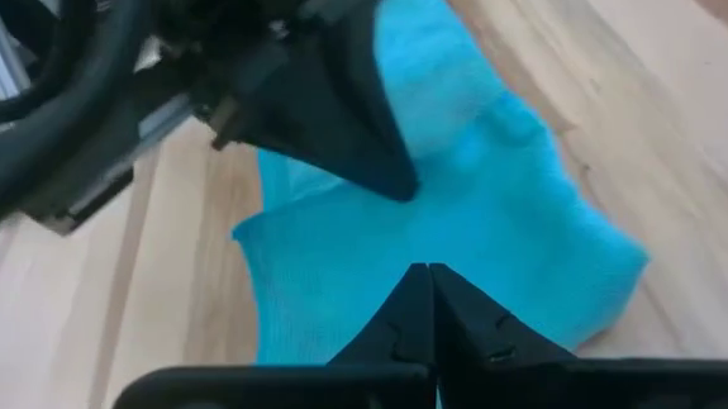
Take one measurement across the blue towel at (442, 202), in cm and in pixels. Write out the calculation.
Real span ≈ 16.7 cm
Edge pixels: (258, 354), (542, 121)
Span in pixels = √((542 - 258)² + (354 - 121)²) = 367 px
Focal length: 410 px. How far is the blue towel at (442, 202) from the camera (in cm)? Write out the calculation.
Depth = focal length · real span / span in pixels = 410 · 16.7 / 367 = 18.7 cm
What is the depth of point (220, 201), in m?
0.254
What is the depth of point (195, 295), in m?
0.220
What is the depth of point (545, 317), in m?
0.149
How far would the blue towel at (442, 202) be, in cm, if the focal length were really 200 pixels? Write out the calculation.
Depth = focal length · real span / span in pixels = 200 · 16.7 / 367 = 9.1 cm
